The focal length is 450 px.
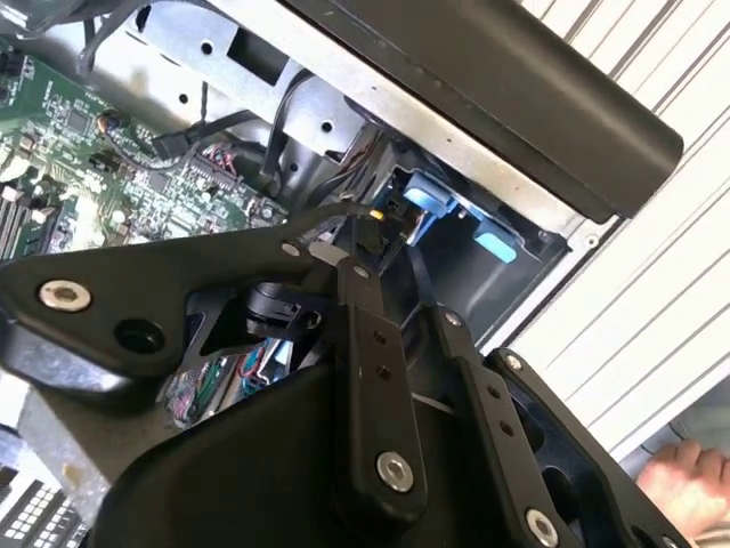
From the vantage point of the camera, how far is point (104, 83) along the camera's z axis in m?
0.286

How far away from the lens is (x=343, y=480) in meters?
0.062

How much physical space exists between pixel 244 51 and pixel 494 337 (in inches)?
6.36

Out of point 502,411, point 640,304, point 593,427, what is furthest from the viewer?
point 593,427

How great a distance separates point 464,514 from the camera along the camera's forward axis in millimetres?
70

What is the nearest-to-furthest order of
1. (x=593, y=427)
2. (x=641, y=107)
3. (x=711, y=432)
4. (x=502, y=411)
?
(x=502, y=411) < (x=641, y=107) < (x=593, y=427) < (x=711, y=432)

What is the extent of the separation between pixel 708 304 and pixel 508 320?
279 millimetres

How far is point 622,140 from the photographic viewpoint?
0.453 ft

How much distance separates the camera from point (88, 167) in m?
0.298

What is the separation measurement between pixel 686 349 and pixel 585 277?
0.383 feet

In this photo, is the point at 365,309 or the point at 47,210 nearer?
the point at 365,309

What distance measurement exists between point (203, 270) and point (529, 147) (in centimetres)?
10.6

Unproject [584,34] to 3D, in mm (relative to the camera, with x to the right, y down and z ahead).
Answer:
(136, -146, 274)

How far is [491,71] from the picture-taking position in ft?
0.428

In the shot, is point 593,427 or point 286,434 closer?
point 286,434

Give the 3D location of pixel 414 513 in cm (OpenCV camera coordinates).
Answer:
(0.7, 3.2, 6.0)

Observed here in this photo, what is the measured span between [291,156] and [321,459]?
26.0 cm

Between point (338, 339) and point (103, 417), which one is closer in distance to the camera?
point (103, 417)

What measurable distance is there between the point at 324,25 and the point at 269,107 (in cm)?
8.3

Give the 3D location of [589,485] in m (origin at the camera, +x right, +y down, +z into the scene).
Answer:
(0.045, 0.042, 0.088)

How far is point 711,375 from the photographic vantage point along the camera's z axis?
0.383m

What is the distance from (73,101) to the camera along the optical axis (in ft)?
0.920

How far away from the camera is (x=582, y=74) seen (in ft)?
0.439
